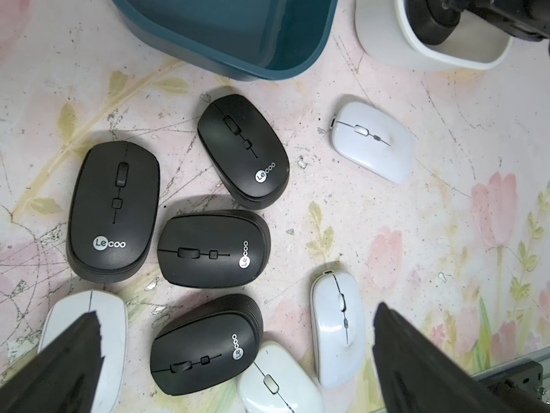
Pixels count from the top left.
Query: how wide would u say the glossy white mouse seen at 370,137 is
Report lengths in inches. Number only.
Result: 2.2
